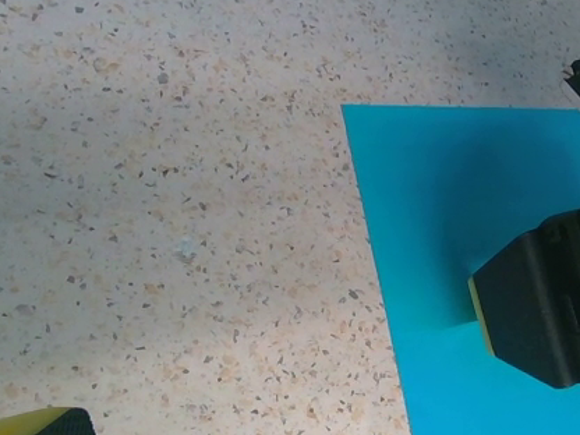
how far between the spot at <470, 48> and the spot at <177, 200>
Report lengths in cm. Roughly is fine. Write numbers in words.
Nineteen centimetres

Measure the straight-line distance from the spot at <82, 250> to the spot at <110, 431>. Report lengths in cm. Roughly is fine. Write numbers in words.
Six centimetres

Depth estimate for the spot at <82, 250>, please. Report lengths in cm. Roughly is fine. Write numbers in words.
Twenty centimetres

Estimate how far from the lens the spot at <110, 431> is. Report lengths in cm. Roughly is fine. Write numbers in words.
Eighteen centimetres

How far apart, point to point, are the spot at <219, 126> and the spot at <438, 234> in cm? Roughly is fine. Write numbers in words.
Eleven centimetres

